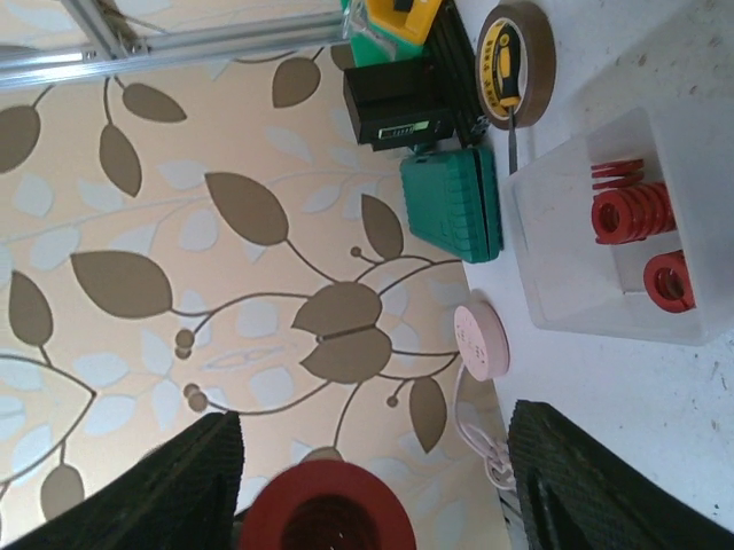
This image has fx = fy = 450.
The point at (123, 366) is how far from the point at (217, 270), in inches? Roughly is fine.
7 in

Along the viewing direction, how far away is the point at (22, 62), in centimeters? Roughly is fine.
62 cm

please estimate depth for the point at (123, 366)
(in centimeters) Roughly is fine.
63 cm

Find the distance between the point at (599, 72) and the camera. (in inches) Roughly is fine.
12 in

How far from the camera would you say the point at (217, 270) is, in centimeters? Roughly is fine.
66 cm

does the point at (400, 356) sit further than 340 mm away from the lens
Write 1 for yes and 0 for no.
1

